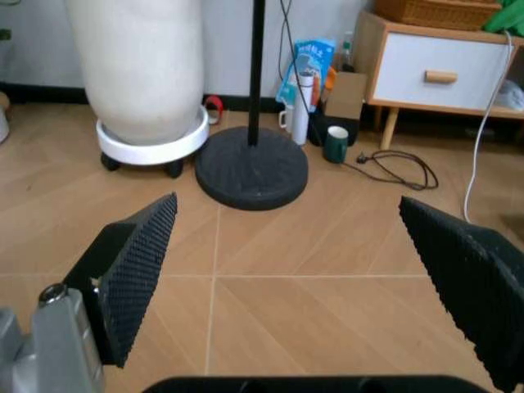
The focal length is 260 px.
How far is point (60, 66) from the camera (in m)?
1.231
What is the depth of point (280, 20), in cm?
120.9
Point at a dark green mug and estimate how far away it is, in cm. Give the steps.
Location: (336, 146)
Edge pixels: (325, 142), (346, 146)
Apparent size = √((346 − 325)² + (146 − 142)²) = 21 px
Actual size ≈ 8.1 cm
Depth = focal length × actual size / apparent size = 260 × 8.1 / 21 = 100.3 cm
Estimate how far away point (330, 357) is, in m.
0.564
